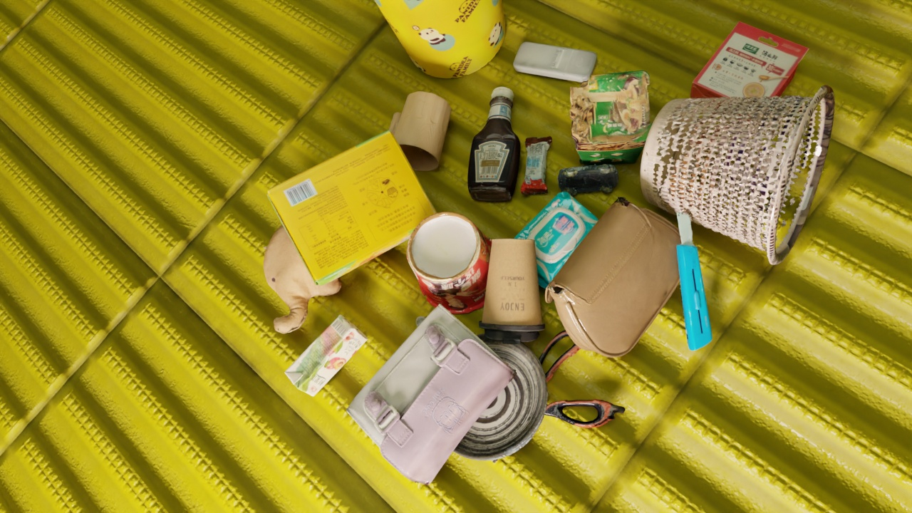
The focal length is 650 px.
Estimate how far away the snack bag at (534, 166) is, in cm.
103.2
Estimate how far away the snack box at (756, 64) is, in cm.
98.6
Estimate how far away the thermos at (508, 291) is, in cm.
91.6
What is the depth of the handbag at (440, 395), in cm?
88.7
